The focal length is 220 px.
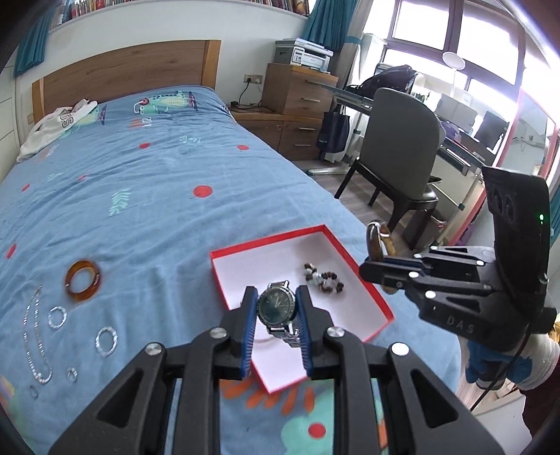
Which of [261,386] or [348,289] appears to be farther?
[348,289]

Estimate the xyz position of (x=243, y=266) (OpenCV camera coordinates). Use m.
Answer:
(-0.053, 0.048, 0.328)

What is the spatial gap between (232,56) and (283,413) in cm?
199.8

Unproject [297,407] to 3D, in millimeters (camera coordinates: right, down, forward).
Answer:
(24, 205, 197)

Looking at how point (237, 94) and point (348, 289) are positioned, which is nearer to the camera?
point (348, 289)

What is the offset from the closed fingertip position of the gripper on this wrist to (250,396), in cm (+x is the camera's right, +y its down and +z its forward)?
(-3.2, 15.3, 6.8)

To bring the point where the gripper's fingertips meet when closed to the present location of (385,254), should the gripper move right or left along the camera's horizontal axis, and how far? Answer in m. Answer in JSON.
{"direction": "right", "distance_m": 0.101}

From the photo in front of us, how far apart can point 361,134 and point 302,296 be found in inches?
74.75

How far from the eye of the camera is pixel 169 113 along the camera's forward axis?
93.0 cm

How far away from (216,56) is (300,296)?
1.797 m

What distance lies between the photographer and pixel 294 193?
1.673 feet

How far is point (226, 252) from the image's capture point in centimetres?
31.3

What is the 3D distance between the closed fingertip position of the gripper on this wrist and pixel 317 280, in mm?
205

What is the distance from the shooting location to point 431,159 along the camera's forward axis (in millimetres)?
695

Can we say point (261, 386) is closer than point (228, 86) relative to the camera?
Yes

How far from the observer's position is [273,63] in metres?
1.373

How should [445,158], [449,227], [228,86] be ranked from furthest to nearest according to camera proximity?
[228,86] > [449,227] > [445,158]

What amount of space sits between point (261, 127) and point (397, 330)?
1.579 metres

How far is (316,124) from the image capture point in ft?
5.487

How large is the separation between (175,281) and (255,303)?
0.224 metres

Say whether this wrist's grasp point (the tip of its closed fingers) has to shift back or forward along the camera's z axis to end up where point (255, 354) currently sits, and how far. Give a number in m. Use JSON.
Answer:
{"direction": "forward", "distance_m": 0.112}

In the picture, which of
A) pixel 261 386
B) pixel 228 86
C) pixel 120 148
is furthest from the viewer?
pixel 228 86

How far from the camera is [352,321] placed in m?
0.291

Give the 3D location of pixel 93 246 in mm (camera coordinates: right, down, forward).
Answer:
(-333, 19, 284)

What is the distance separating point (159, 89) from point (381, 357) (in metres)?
1.594

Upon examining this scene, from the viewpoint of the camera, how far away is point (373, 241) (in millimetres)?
173

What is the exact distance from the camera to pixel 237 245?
0.318m
